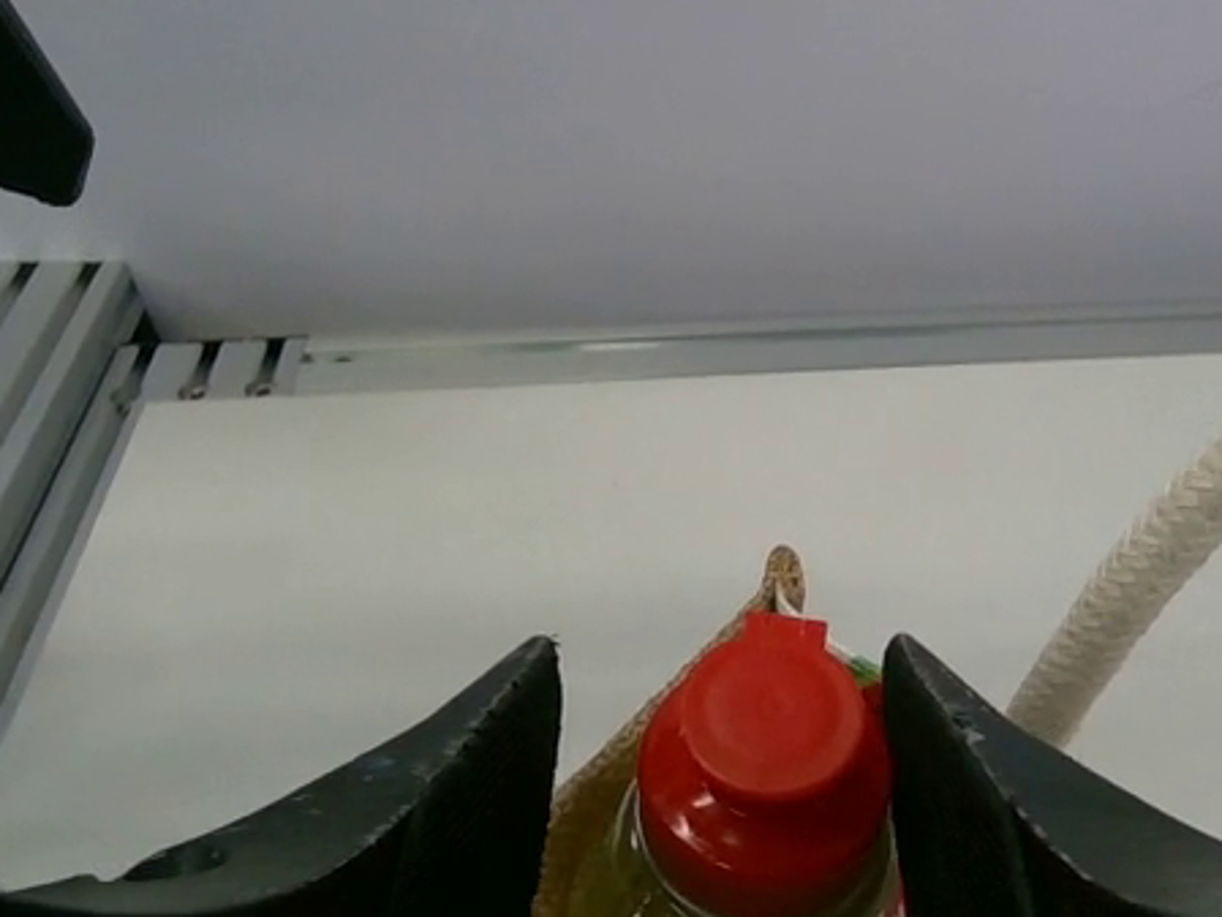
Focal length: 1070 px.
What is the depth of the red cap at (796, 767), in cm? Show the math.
True span ≈ 2.8 cm
Edge pixels: (638, 767), (888, 767)
Span in pixels = 888 − 638 = 250 px
Depth = focal length × true span ÷ span in pixels = 1070 × 2.8 ÷ 250 = 12.0 cm
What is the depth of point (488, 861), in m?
0.101
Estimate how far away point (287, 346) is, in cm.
50.2
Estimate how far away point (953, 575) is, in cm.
39.2
